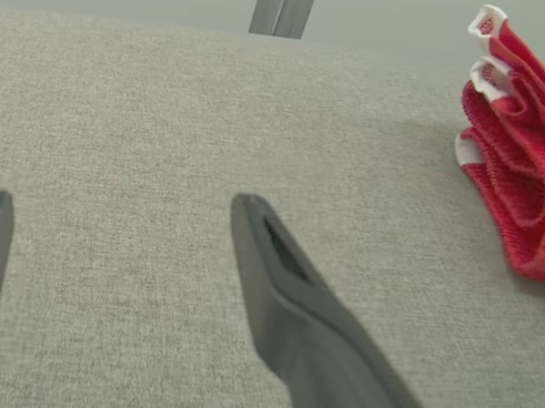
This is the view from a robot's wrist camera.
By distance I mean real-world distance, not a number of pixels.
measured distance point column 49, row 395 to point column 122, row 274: 0.057 metres.
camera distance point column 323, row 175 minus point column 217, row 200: 0.038 metres.
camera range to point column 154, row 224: 0.233 metres.
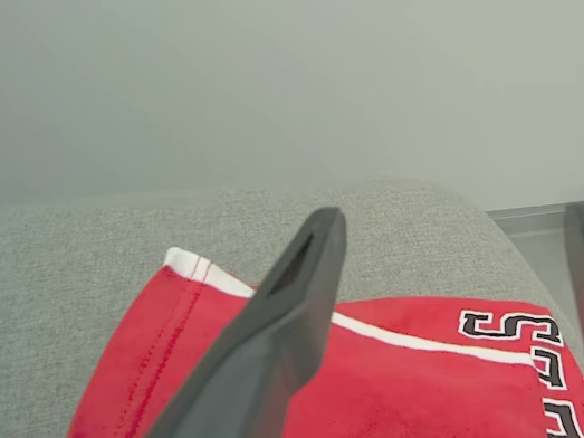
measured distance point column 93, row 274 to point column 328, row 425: 0.160 metres.
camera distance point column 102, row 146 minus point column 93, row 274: 0.345 metres.
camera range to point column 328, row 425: 0.238 metres.
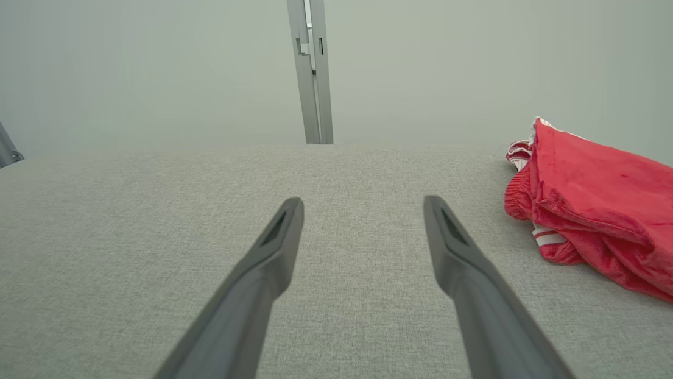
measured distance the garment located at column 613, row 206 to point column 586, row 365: 0.121 metres.
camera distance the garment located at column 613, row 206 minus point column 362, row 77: -0.499 metres.
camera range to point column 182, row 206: 0.345 metres.
